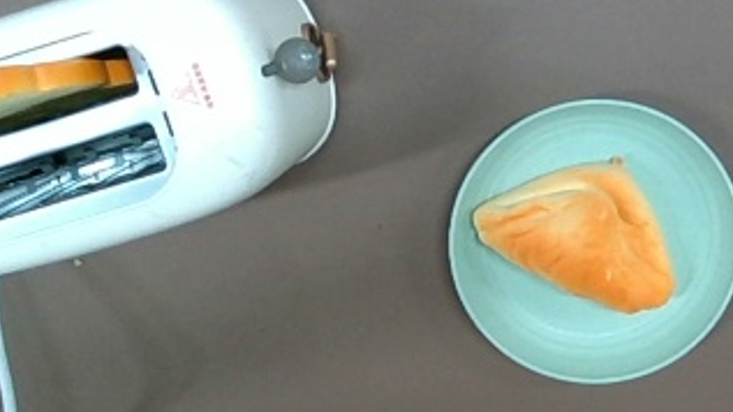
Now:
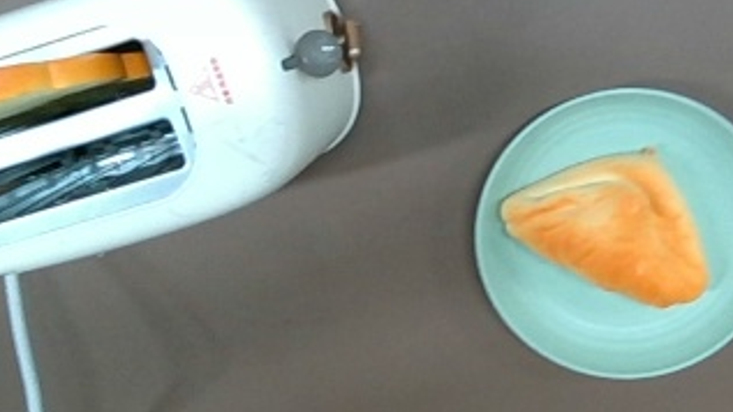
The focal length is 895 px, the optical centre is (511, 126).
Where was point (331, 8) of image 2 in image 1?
[309, 20]
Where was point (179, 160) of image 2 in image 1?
[159, 166]
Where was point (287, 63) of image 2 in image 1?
[267, 69]
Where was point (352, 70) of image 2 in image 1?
[329, 80]
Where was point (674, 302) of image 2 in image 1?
[641, 307]
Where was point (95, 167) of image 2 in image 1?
[76, 174]
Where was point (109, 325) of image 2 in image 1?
[85, 334]
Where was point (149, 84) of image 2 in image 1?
[131, 89]
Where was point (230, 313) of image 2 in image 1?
[205, 322]
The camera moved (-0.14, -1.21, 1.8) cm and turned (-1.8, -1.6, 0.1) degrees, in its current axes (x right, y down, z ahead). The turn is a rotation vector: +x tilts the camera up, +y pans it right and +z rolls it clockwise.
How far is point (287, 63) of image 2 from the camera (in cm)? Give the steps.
In image 1: (267, 69)
Lens distortion: small
Without the rotation = (267, 69) rotated by (1.8, 1.6, -0.1) degrees = (293, 42)
Shift in y = 42 - 63 = -21 px
Pixels from centre = 42 - 126 = -84 px
Depth = (focal length * move down - pixels from centre * move ahead) / shift = (895 * (-1.21) - (-84) * 1.8) / (-21) = (-1082.95 - (-151.2)) / (-21) = -931.75 / (-21) = 44.4 cm
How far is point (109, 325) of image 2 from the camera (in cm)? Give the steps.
In image 1: (85, 334)
Lens distortion: small
Without the rotation = (85, 334) rotated by (1.8, 1.6, -0.1) degrees = (118, 303)
Shift in y = 303 - 325 = -22 px
Pixels from centre = 303 - 126 = 177 px
Depth = (focal length * move down - pixels from centre * move ahead) / shift = (895 * (-1.21) - 177 * 1.8) / (-22) = (-1082.95 - 318.6) / (-22) = -1401.55 / (-22) = 63.7 cm
